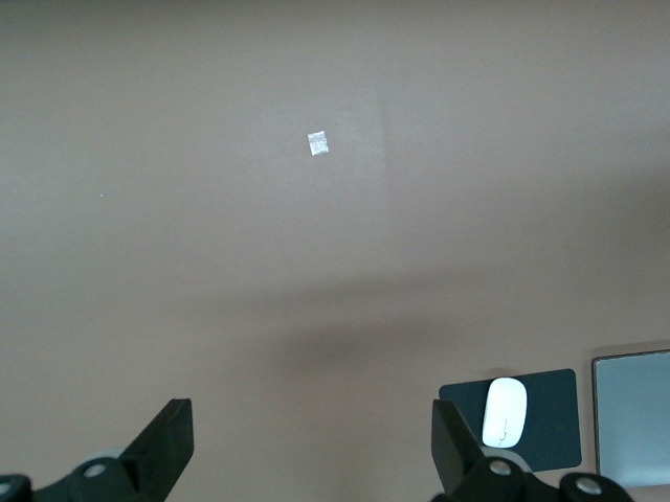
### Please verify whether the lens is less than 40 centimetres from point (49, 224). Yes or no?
No

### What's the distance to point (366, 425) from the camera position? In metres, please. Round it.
0.63 metres

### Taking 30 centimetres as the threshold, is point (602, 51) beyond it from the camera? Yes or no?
Yes

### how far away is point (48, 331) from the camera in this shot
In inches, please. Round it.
24 inches

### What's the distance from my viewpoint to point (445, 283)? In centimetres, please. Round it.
60 centimetres

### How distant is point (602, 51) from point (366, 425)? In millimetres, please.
629 millimetres

